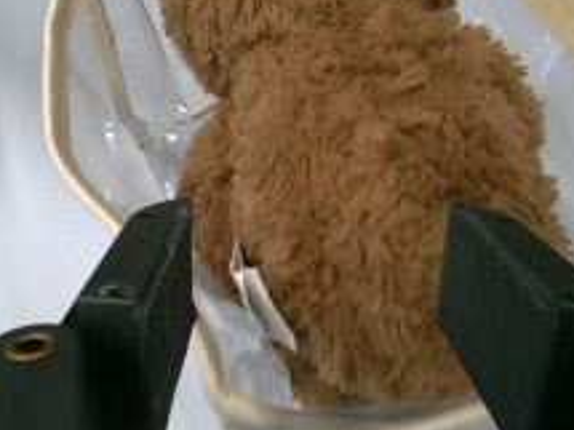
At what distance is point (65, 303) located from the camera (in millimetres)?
353

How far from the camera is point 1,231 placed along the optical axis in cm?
37.7

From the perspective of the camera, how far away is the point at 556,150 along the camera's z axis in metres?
0.373

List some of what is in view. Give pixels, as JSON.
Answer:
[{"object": "plush toy", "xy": [364, 148]}]

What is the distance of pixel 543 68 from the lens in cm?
40.2

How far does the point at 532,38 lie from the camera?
1.357ft

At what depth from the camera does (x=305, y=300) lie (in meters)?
0.172

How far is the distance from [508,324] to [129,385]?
0.052m

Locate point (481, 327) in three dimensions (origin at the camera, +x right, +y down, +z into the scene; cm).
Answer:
(3.0, 1.7, 9.1)

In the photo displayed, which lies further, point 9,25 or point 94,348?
point 9,25

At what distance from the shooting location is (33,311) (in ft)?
1.154

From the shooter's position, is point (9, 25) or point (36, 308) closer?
point (36, 308)

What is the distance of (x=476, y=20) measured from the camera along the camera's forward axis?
424 mm

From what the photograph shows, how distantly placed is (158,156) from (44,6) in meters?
0.187

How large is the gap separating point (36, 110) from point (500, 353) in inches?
16.08

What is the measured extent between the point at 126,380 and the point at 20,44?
448 millimetres

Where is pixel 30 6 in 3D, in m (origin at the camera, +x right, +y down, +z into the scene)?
(-0.211, -0.171, 0.462)
